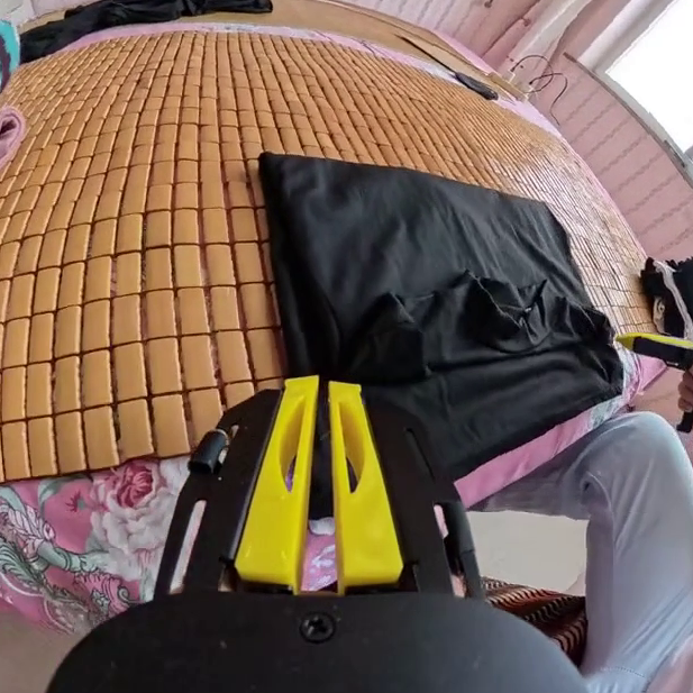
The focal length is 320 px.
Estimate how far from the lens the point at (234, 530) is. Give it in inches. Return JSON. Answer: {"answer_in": 2.4}
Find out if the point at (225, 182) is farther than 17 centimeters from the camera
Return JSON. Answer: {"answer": true}
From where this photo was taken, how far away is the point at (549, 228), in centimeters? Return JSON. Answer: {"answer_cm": 41.8}
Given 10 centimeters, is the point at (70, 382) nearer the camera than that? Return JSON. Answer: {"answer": false}
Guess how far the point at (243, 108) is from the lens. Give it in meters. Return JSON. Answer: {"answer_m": 0.333}
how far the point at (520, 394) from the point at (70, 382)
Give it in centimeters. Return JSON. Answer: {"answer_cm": 38.0}
